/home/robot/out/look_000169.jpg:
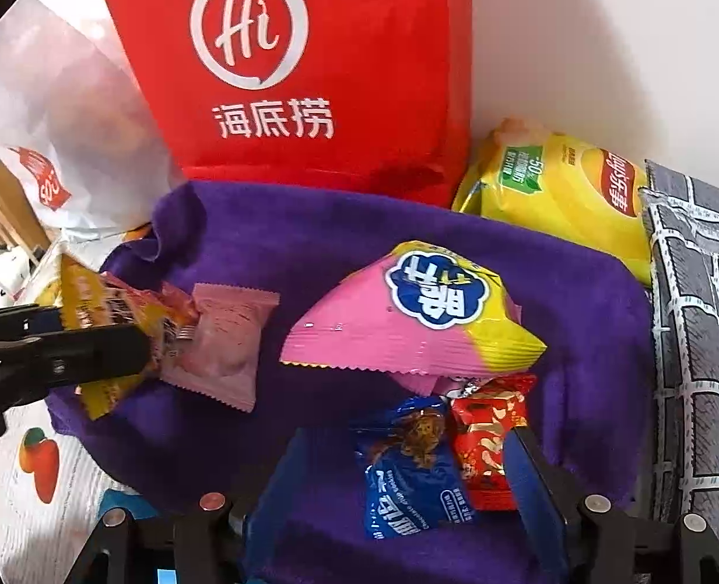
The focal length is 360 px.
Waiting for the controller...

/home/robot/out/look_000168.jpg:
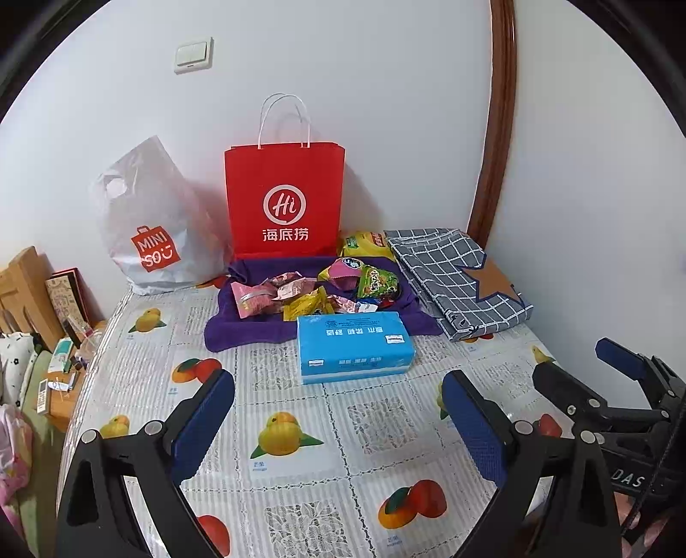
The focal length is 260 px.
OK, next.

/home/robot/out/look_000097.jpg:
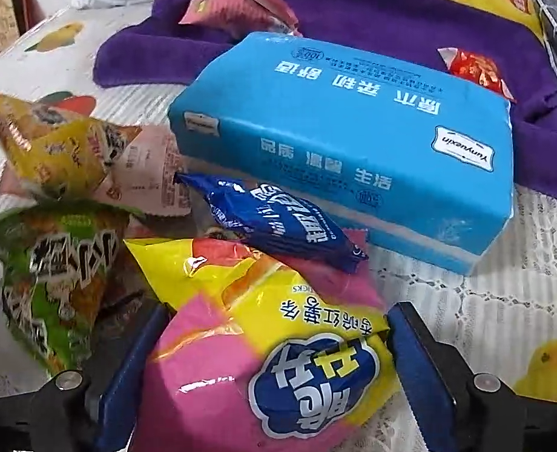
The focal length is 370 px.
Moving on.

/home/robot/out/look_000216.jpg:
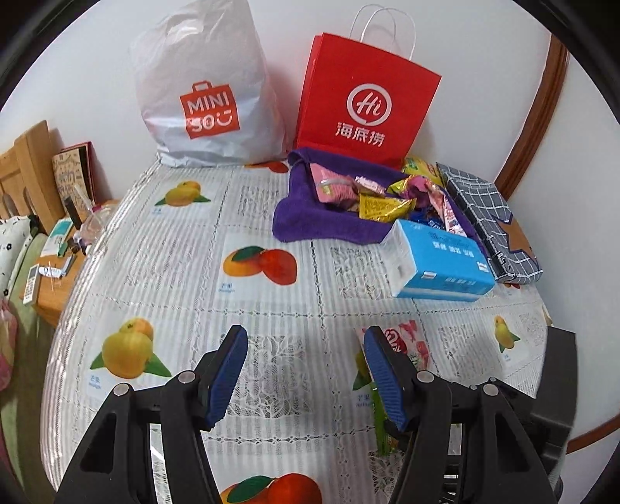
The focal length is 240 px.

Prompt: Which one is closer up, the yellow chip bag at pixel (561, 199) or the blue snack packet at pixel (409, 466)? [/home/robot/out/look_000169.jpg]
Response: The blue snack packet

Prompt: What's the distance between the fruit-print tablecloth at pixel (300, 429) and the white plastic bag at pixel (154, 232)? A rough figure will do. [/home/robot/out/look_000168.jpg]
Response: ~0.43 meters

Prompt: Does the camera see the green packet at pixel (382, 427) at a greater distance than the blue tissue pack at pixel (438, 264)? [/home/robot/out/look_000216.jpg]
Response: No

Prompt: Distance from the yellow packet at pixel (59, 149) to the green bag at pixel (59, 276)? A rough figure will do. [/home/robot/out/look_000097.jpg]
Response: ~0.05 meters

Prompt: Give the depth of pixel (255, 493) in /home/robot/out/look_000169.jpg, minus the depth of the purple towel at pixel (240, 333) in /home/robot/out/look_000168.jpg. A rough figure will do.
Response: -0.31 meters

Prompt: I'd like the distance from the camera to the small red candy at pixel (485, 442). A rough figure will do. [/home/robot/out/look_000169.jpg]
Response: ~0.14 meters

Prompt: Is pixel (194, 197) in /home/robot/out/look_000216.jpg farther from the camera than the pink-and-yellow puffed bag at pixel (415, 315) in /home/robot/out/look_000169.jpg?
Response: Yes

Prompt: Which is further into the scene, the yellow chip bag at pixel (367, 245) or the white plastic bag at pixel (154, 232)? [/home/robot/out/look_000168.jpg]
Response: The yellow chip bag

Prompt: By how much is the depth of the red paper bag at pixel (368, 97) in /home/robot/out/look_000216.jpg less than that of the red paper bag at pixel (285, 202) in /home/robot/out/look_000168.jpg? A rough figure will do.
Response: 0.16 meters

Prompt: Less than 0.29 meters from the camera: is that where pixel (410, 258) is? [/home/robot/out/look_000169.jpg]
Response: Yes

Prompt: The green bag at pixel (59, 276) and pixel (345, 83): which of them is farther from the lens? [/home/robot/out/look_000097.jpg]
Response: Pixel (345, 83)

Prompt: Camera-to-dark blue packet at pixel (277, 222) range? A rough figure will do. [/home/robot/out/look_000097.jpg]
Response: ~0.12 meters

